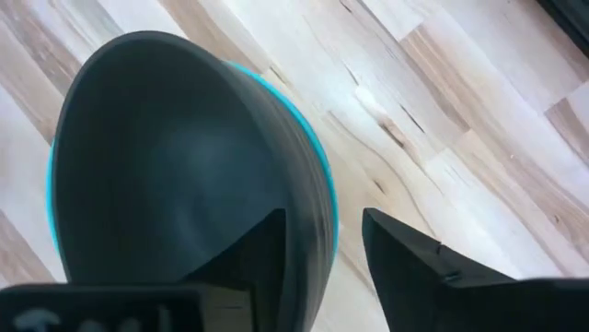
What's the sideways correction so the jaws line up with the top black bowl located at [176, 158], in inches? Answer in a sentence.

The arm's lateral step to align the jaws with the top black bowl located at [176, 158] is 3.0 in left.

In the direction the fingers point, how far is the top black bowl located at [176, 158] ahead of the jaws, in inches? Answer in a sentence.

The forward distance from the fingertips along the gripper's axis to the top black bowl located at [176, 158] is 2.4 in.

